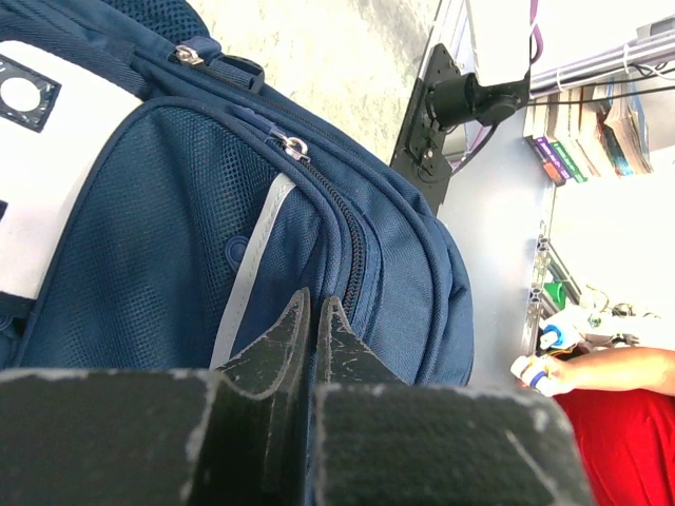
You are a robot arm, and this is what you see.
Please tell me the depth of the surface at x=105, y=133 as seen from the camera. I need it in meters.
0.217
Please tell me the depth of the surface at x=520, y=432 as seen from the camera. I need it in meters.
0.031
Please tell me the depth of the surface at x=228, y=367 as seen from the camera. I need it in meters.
0.083
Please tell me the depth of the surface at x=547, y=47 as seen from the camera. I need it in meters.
0.774
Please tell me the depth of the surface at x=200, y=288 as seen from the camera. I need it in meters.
0.188
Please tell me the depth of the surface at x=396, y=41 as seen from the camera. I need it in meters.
0.541
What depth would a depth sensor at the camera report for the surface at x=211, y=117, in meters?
0.202
